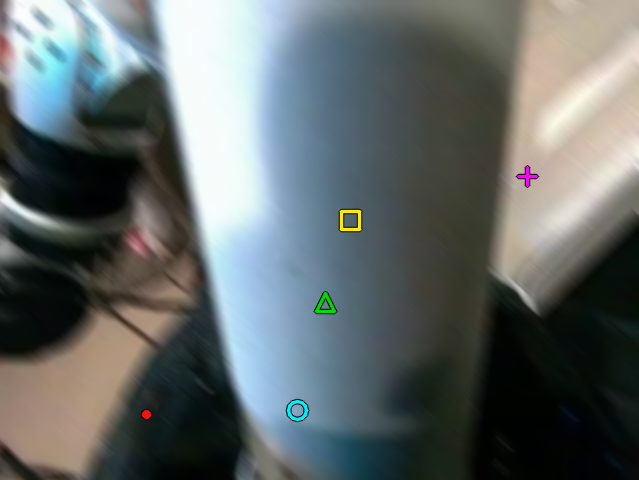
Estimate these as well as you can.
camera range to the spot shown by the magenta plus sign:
27.5 cm
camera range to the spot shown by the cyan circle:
6.2 cm
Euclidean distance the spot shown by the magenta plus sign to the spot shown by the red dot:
28.5 cm
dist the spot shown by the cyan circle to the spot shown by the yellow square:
3.3 cm
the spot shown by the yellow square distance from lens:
4.7 cm
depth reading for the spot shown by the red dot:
6.1 cm
